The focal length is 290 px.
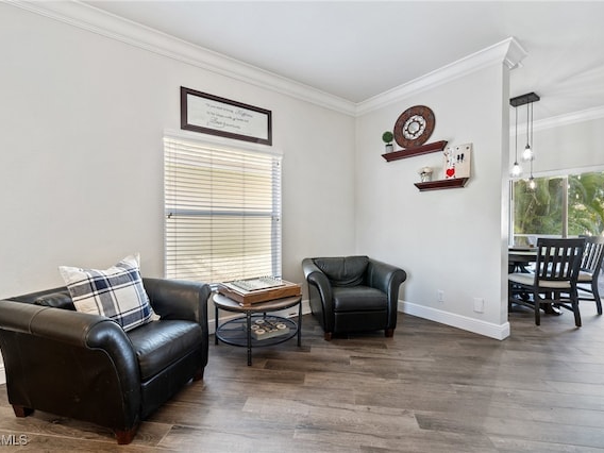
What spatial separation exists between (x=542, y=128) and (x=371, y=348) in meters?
4.76

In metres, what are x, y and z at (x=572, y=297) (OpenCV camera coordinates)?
(2.93, 0.77, 3.27)

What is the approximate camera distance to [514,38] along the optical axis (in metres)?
2.66

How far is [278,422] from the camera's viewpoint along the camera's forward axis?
1.64 metres

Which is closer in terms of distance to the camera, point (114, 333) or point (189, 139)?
point (114, 333)

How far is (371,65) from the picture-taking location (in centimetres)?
310

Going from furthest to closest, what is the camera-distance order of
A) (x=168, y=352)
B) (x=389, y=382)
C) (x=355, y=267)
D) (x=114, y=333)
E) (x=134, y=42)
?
1. (x=355, y=267)
2. (x=134, y=42)
3. (x=389, y=382)
4. (x=168, y=352)
5. (x=114, y=333)

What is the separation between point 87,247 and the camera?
7.33 feet

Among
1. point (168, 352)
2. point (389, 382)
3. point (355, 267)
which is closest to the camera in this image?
point (168, 352)

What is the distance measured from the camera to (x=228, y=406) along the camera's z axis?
1.78 metres

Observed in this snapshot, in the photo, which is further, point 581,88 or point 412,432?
point 581,88

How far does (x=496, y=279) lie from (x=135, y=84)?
3729mm

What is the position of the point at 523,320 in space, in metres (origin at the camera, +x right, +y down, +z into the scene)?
(2.52, 1.07, 3.42)

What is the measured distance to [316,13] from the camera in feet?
7.58

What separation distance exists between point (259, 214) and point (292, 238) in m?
0.53

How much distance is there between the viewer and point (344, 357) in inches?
96.1

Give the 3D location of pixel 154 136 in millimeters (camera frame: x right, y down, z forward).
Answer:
(-1309, -797, 2567)

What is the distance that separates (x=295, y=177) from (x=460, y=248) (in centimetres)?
198

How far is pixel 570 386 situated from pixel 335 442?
1747 millimetres

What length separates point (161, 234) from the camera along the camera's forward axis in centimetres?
262

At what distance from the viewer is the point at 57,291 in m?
1.79

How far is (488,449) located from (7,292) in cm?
306

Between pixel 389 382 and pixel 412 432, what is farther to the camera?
pixel 389 382
